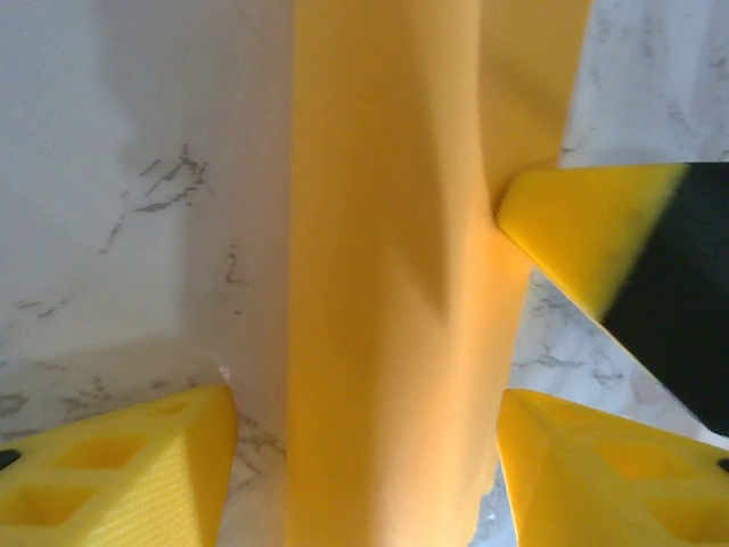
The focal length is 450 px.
Given the spot at pixel x=710, y=188 and the spot at pixel x=381, y=480, return the one closer to the camera. Answer: The spot at pixel x=710, y=188
Which is the closer of the two, the spot at pixel x=607, y=331 or the spot at pixel x=549, y=386? Answer: The spot at pixel x=607, y=331
Which one is deeper in the image, the spot at pixel x=51, y=122 or the spot at pixel x=418, y=171? Answer: The spot at pixel x=418, y=171
